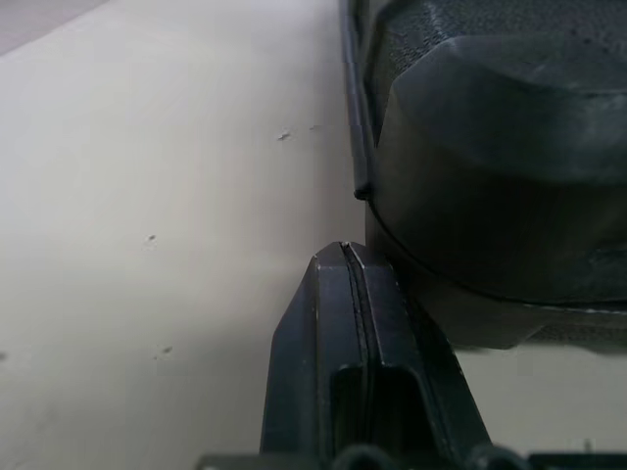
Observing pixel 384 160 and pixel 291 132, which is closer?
pixel 384 160

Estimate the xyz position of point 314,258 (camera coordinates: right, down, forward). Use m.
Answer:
(0.000, 0.004, 0.079)

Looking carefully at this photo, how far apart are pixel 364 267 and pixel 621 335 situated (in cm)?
6.1

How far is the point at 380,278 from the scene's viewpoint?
0.072 m

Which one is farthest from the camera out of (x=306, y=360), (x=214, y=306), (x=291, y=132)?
(x=291, y=132)

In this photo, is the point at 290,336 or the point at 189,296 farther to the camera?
the point at 189,296

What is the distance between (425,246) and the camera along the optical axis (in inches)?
2.72

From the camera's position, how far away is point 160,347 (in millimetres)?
91

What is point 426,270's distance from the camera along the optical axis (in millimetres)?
72

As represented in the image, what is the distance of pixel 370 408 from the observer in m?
0.061

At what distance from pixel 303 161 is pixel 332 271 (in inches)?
2.68

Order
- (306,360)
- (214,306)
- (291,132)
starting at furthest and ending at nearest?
(291,132), (214,306), (306,360)

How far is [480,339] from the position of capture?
8.4cm

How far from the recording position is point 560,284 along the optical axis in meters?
0.065

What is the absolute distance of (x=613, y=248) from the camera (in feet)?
0.202

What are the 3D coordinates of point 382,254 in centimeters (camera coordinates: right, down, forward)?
(1.4, 0.4, 8.0)

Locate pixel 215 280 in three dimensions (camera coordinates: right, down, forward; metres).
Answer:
(-0.026, 0.012, 0.103)

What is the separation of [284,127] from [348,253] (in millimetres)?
79

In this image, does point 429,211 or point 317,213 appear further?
point 317,213

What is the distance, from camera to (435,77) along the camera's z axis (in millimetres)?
63

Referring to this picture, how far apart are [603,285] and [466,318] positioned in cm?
2.4

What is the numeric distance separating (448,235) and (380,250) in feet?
0.063

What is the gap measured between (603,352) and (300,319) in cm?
7.5
